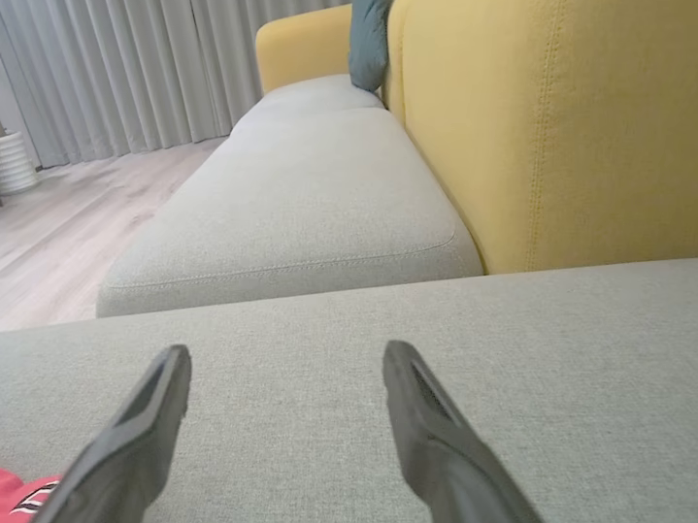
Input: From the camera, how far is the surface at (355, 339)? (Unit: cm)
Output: Looks like 37.7 cm.
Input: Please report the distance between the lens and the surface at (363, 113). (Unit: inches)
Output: About 59.3 in.
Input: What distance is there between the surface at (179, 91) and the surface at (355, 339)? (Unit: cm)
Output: 373.7 cm or so.
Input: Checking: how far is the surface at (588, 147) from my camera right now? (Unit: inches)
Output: It's 20.8 in away.
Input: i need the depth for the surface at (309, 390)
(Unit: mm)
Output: The surface at (309, 390) sits about 321 mm away.
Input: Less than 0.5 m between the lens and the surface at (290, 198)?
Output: No.
